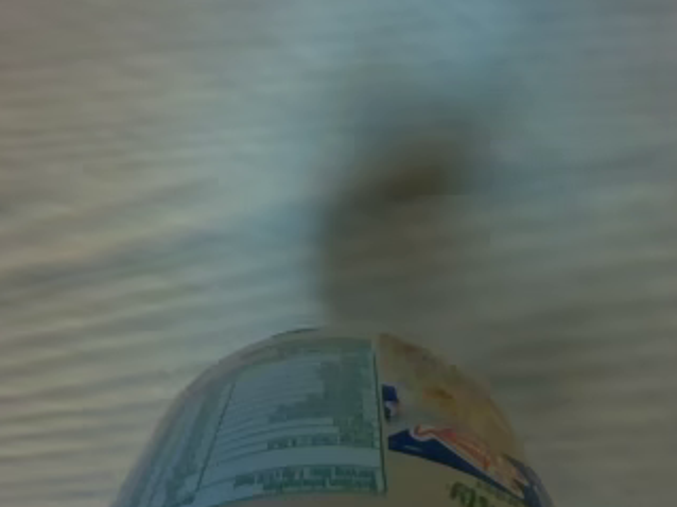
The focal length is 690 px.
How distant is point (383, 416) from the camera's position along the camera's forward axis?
85 mm

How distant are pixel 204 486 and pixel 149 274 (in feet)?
0.481

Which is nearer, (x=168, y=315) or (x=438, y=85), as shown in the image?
(x=438, y=85)

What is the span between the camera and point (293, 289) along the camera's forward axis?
0.691 feet

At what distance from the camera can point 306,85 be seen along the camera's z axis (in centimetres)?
20.0

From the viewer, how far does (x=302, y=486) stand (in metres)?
0.073

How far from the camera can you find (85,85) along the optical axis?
0.206 m

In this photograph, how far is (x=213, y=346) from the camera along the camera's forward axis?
0.217 m

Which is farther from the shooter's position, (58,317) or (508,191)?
(58,317)

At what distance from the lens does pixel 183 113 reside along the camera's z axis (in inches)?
8.07

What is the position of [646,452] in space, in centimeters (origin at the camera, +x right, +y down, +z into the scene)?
(9.6, 6.2, 20.8)

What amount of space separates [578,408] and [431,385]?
0.424ft

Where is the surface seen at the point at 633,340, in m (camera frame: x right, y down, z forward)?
(0.088, 0.026, 0.202)

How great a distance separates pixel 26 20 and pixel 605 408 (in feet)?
0.680

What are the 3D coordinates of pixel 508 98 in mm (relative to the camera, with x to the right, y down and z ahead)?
(47, -43, 194)

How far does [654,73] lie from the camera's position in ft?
0.620

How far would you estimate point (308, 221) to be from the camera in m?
0.206

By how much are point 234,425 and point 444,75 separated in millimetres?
137

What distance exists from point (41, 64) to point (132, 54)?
28mm

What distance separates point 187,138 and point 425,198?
0.072 m
